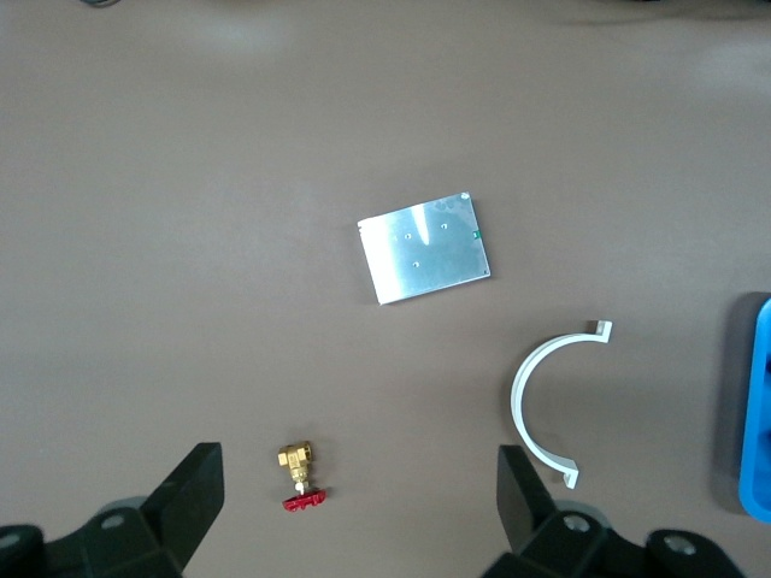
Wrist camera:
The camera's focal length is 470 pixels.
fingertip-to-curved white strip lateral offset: 25.1 centimeters to the right.
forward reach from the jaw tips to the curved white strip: 36.8 centimeters.
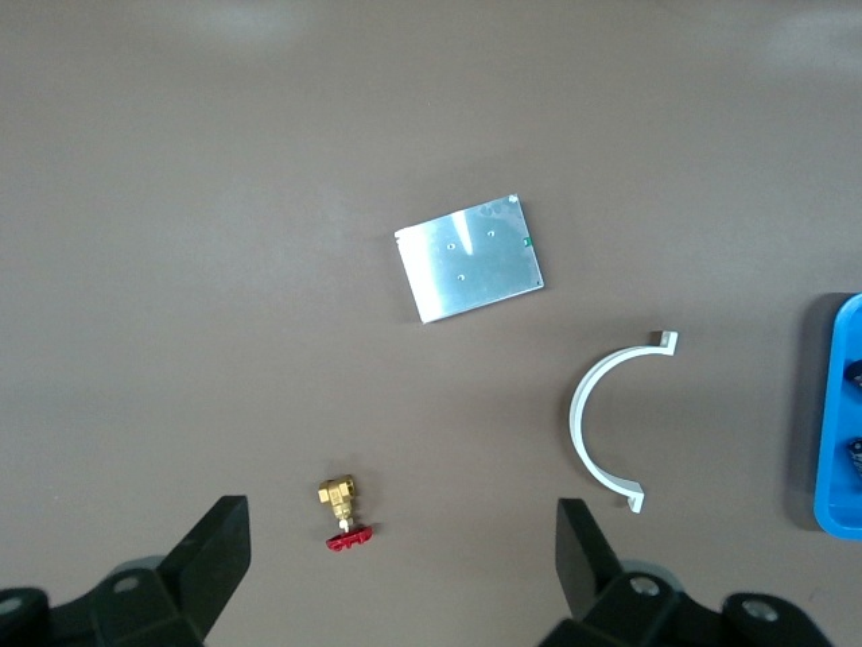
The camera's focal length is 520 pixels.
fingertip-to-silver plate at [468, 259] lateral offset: 4.3 centimeters to the right.
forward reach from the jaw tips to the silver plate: 37.7 centimeters.
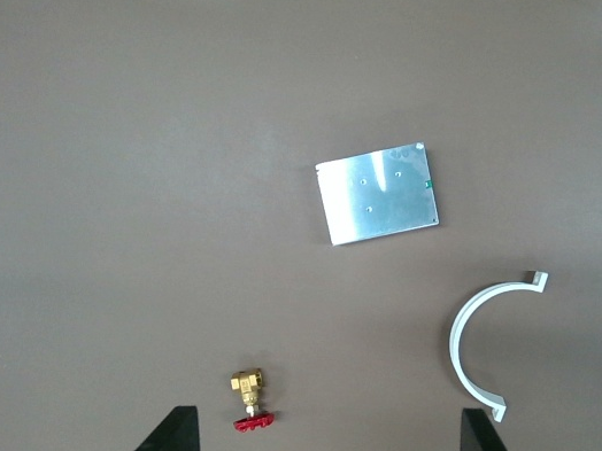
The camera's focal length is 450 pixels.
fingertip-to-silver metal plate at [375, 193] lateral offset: 3.0 centimeters to the right.
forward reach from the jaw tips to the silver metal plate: 37.4 centimeters.
